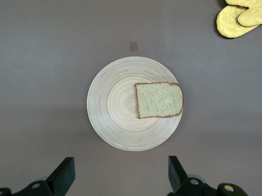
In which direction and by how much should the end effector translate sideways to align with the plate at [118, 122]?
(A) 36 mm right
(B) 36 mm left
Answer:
(B) 36 mm left
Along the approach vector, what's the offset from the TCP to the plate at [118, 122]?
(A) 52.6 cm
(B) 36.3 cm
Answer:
(B) 36.3 cm
